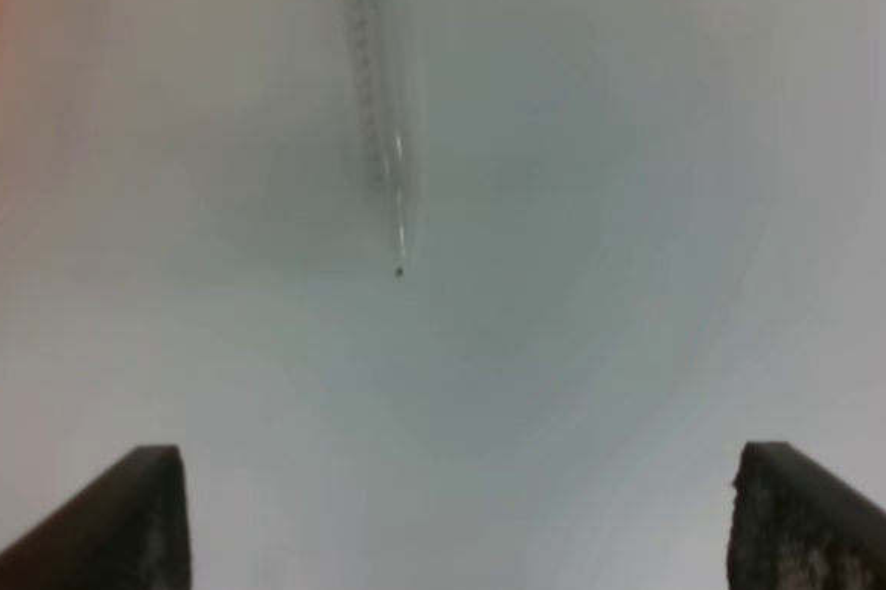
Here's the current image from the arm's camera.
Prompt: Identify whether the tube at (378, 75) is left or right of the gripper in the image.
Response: Left

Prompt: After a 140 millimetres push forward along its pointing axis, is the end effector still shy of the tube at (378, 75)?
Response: Yes

